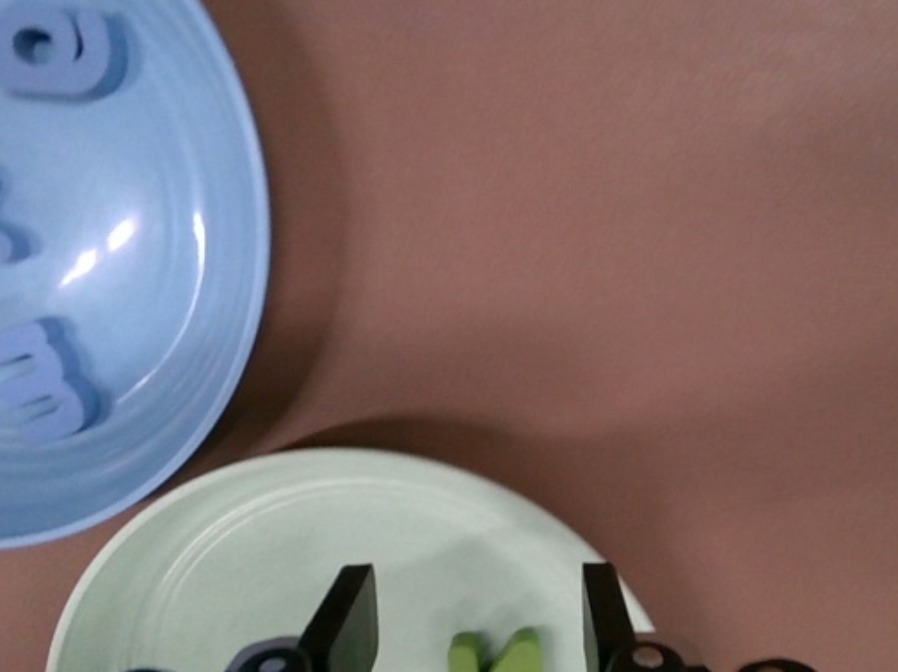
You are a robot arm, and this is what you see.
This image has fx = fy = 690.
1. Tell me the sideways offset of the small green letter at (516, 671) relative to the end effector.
Around 0.4 inches right.
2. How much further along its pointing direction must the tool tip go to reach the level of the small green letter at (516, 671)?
The small green letter at (516, 671) is 1.9 inches ahead.
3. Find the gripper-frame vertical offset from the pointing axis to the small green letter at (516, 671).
The TCP, moving up or down in the gripper's own frame to center on the small green letter at (516, 671), needs to go 2.0 inches down.
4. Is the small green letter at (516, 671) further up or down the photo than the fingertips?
In the photo, the small green letter at (516, 671) appears further down.
